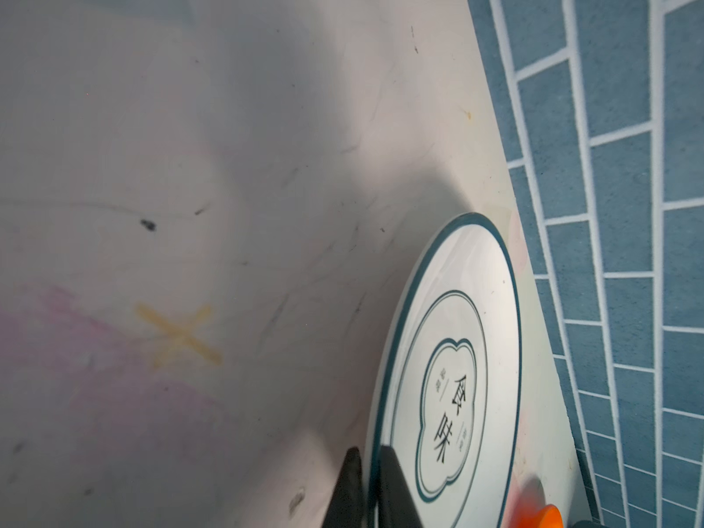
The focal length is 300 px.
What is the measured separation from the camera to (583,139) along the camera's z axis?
227mm

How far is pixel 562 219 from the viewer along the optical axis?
0.266 m

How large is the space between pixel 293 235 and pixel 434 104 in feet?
0.410

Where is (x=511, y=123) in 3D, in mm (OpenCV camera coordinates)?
(135, -108, 250)

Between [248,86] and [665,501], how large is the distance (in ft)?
2.276

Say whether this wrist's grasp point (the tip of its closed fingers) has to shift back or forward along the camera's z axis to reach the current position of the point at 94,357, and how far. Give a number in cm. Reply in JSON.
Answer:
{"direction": "back", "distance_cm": 2.1}

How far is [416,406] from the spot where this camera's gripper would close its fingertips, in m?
0.046

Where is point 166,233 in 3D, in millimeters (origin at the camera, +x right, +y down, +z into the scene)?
(-48, -7, 80)

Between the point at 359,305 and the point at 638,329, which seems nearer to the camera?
the point at 359,305

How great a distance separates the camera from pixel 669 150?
20.1 cm

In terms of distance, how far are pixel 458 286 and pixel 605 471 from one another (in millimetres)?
535

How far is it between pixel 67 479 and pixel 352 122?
0.434 feet

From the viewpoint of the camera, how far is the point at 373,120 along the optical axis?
13.8 centimetres

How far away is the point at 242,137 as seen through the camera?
9.6 cm

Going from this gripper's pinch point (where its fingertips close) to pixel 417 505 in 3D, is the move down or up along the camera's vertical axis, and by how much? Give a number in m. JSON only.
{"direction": "down", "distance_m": 0.045}

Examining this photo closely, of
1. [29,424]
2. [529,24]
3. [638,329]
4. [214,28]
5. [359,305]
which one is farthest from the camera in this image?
[638,329]

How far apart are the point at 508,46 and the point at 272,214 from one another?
232 millimetres

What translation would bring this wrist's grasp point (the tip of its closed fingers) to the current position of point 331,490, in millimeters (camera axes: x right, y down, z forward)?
(-12, 22, 17)

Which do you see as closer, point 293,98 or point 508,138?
point 293,98

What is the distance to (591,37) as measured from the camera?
0.646 feet

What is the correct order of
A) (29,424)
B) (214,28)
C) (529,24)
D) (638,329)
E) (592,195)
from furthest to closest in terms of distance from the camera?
(638,329) > (592,195) > (529,24) > (214,28) > (29,424)

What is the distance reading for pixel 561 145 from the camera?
237 mm

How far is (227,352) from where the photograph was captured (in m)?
0.087

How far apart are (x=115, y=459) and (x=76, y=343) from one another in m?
0.027

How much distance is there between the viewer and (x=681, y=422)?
304mm

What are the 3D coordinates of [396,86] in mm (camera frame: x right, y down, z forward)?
(23, -81, 152)

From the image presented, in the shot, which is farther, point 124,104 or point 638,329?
point 638,329
